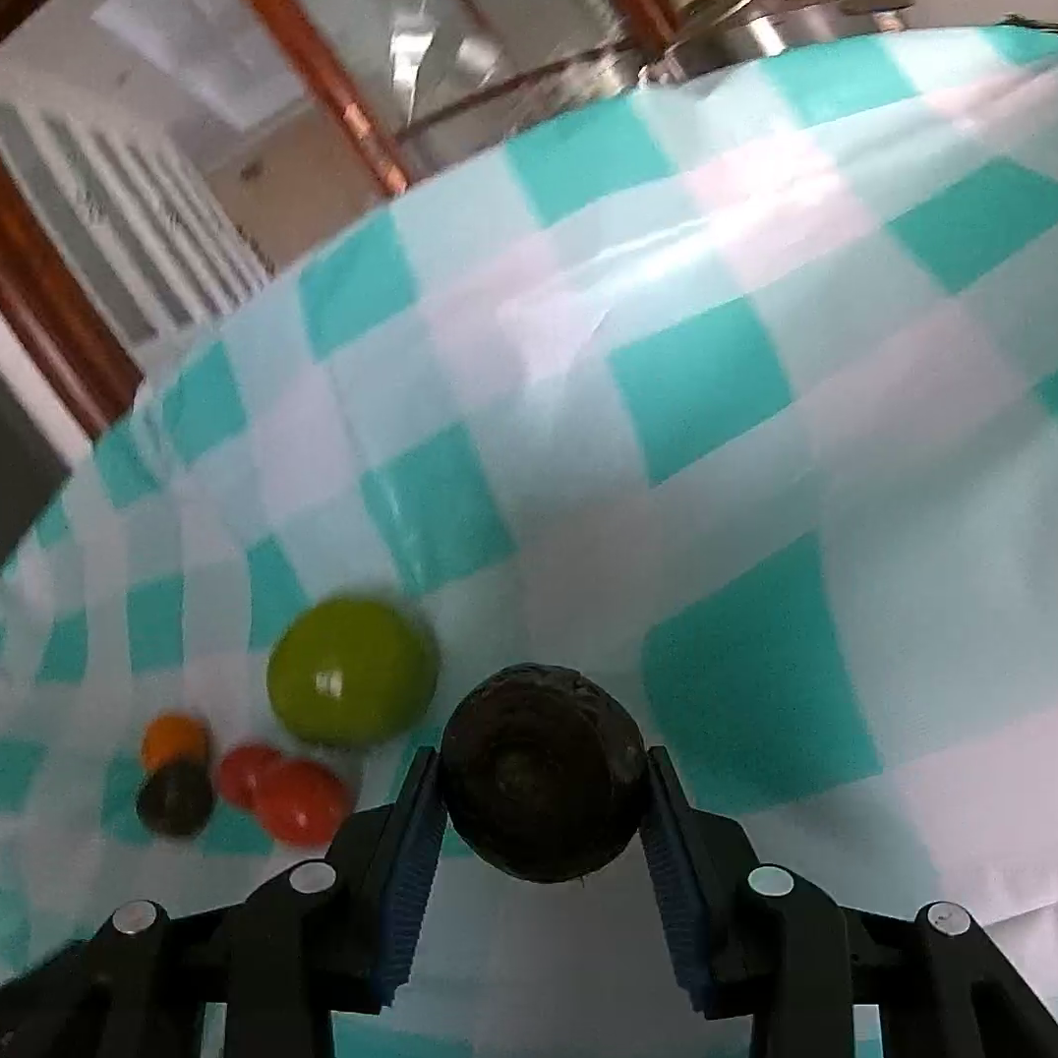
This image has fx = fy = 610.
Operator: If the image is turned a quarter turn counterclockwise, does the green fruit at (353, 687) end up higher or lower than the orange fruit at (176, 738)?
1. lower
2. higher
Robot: 2
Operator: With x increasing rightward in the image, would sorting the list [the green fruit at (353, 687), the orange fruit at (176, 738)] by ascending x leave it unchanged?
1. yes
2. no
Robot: 2
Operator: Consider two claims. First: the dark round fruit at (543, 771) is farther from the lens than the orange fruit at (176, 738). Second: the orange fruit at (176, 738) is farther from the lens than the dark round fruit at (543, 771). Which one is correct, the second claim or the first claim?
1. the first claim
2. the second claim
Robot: 2
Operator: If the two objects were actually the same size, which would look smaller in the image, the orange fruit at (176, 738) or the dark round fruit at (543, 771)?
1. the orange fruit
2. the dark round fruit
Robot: 1
